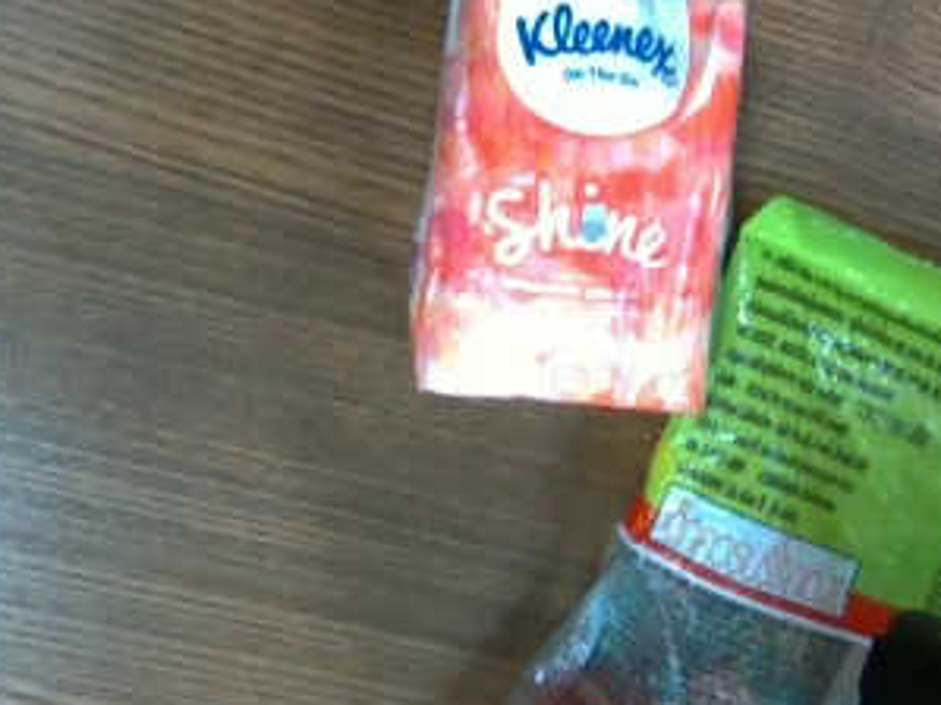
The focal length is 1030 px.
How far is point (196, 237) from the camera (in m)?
0.208
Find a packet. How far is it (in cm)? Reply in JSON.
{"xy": [593, 64], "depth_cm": 17.0}
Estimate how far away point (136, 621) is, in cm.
22.7
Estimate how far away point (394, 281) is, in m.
0.211
